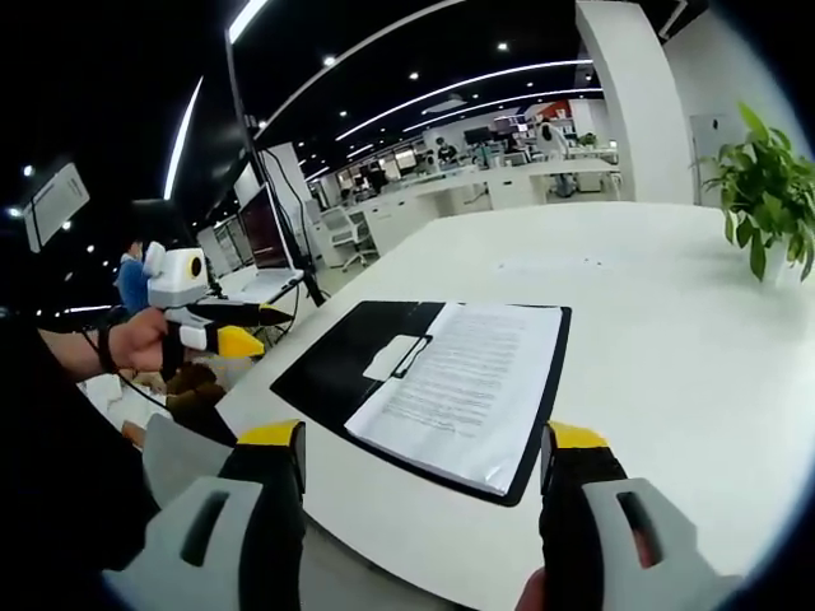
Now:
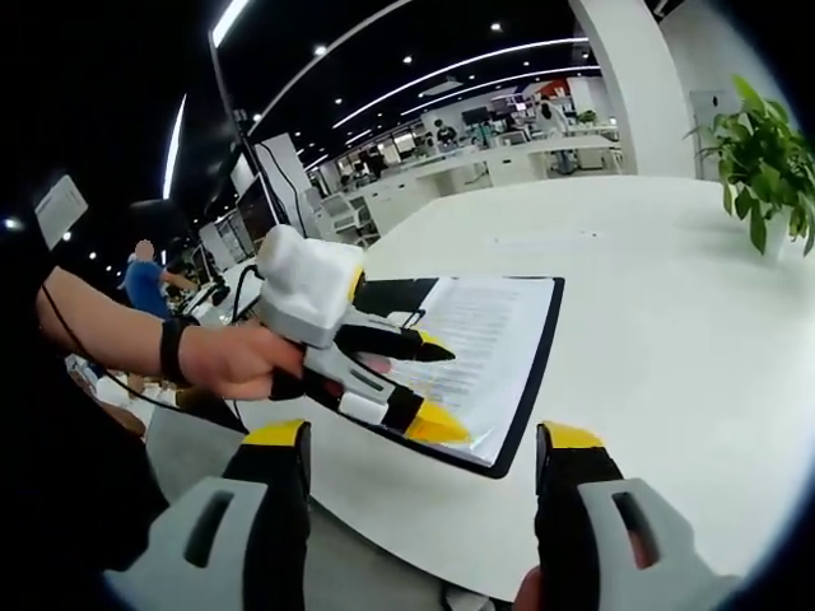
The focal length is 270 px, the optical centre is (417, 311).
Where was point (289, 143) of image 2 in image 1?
[292, 152]
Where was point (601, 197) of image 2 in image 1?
[604, 224]
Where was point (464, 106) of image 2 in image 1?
[466, 125]
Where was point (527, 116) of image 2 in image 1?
[528, 137]
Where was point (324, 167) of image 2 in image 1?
[324, 179]
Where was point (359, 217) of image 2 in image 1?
[358, 232]
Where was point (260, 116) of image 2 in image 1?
[265, 123]
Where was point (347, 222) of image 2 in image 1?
[345, 236]
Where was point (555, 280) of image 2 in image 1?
[563, 310]
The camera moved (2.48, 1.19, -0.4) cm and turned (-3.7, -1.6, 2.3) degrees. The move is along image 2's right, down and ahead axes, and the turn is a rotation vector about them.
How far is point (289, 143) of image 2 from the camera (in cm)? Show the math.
In image 1: (292, 152)
Lens distortion: too large to triangulate
Estimated depth ≈ 391.4 cm
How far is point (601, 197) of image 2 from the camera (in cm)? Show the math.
In image 1: (604, 224)
Lens distortion: too large to triangulate
Estimated depth ≈ 59.7 cm
